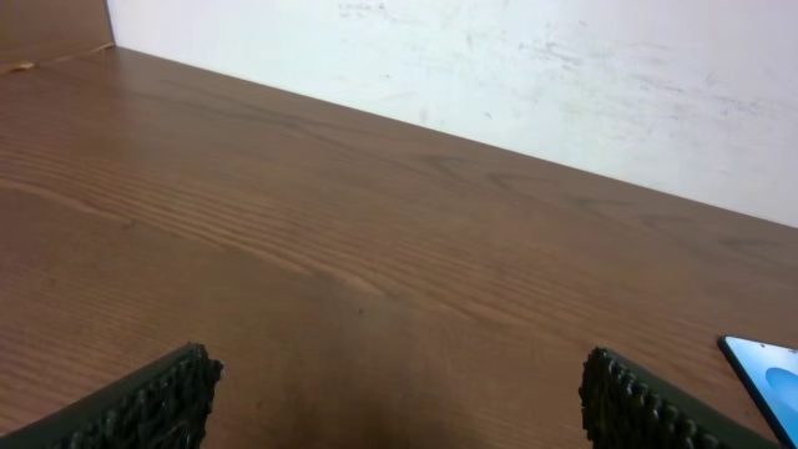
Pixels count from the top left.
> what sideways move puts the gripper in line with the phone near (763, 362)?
right: 30.3 centimeters
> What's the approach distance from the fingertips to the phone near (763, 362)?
18.2 centimeters
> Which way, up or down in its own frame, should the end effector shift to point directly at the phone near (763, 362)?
down
